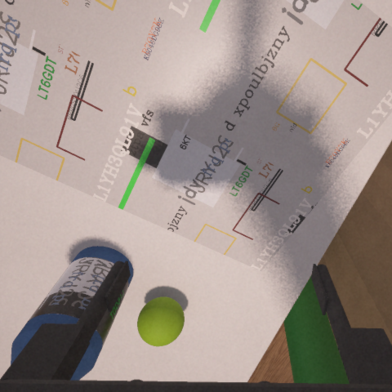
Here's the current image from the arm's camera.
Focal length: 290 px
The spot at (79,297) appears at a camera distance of 8.8 inches.
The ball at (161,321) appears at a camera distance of 10.3 inches.
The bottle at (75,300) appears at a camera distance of 8.7 inches.
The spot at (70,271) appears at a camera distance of 9.8 inches.
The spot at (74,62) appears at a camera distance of 7.9 inches.
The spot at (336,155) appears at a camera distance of 8.0 inches.
